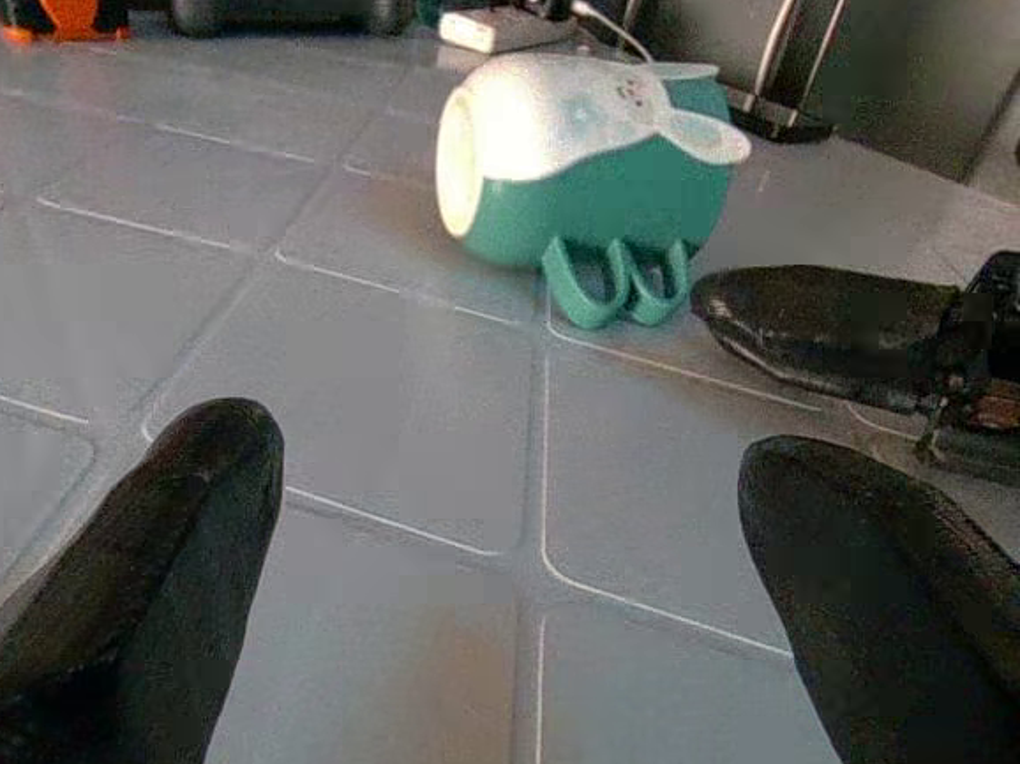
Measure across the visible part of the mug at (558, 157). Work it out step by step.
Real size ≈ 11.2 cm
Edges: (443, 106), (714, 227)
Size in the image = sqrt((714 - 443)^2 + (227 - 106)^2) = 297 px
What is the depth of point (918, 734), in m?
0.07
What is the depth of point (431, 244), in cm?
29.7
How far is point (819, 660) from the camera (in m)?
0.08
